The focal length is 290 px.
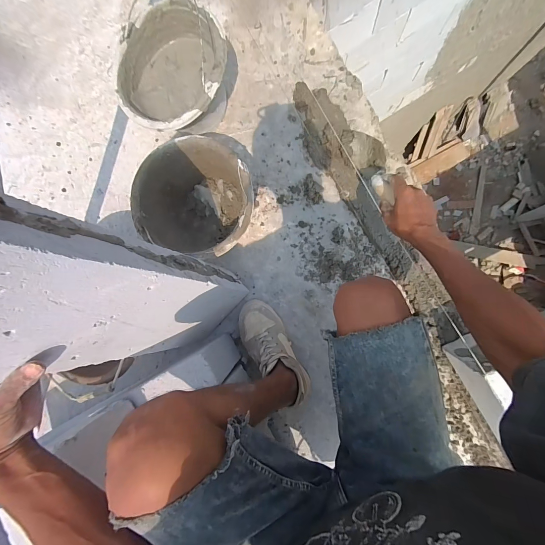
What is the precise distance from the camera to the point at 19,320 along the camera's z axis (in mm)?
260

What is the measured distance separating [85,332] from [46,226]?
0.15 m

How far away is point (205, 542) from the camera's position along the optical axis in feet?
0.97

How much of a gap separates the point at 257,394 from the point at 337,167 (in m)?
0.55

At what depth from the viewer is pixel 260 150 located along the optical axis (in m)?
0.75

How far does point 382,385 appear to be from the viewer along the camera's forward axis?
1.332ft

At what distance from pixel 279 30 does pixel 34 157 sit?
775mm

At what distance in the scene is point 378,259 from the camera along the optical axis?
71.0 centimetres

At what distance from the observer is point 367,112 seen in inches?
28.29

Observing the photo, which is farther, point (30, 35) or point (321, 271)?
point (30, 35)

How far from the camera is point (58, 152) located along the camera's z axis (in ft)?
2.73

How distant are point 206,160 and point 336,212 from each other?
13.16 inches

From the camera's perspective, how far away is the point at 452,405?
69.8 cm

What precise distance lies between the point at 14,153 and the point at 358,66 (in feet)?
5.16

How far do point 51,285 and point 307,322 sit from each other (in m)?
0.56

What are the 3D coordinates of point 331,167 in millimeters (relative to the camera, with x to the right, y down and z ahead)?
(147, -259, 711)

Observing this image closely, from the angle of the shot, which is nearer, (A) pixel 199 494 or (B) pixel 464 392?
(A) pixel 199 494

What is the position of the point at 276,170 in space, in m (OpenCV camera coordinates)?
(0.010, -0.264, 0.742)

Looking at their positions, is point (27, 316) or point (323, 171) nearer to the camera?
point (27, 316)

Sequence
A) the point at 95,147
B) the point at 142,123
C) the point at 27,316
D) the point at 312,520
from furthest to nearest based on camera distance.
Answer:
the point at 95,147
the point at 142,123
the point at 312,520
the point at 27,316

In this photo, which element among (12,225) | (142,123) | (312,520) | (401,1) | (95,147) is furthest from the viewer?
(401,1)

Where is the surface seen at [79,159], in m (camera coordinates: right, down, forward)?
(-0.552, -0.323, 0.820)

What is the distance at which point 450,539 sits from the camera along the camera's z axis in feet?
0.70
